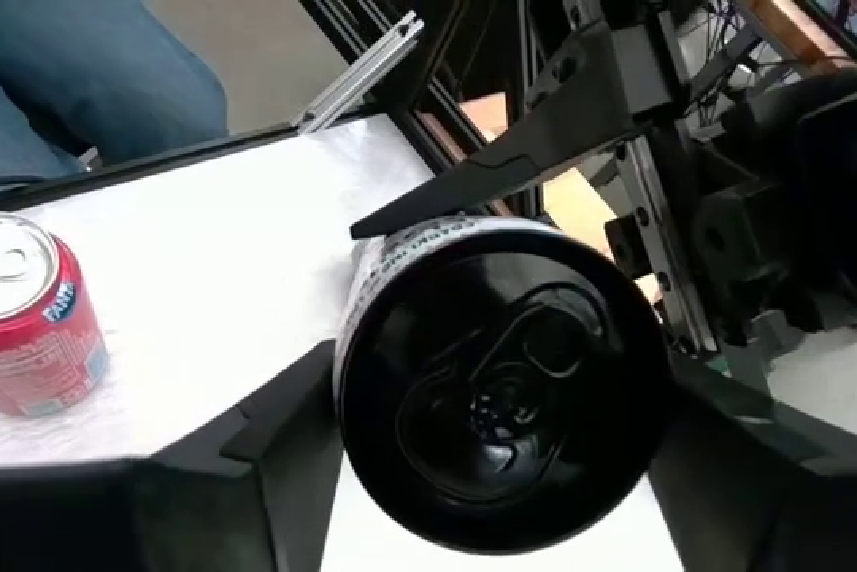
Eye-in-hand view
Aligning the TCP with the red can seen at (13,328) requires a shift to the left.
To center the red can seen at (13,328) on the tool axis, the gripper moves 19.2 centimeters to the left and 3.9 centimeters down.
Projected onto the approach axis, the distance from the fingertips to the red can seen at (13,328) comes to 10.4 centimeters.
